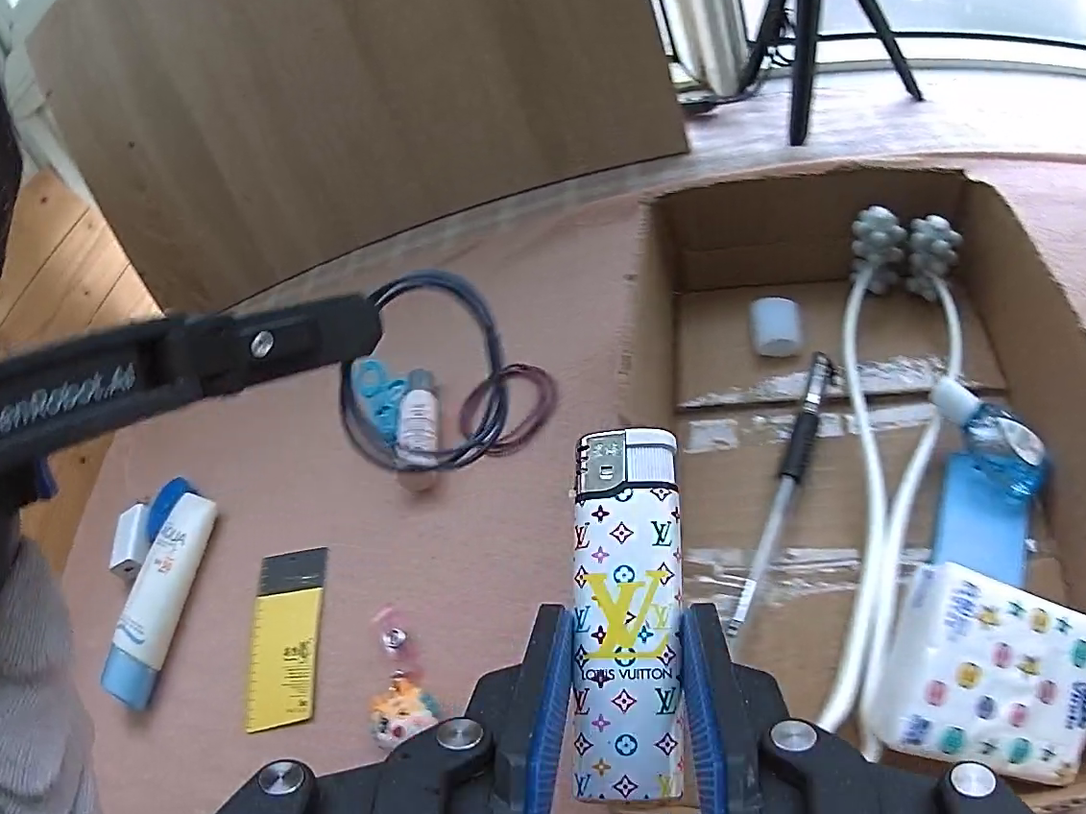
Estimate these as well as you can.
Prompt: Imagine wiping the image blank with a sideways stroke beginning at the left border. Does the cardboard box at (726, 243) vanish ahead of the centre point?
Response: no

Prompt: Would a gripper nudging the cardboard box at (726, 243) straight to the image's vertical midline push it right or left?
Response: left

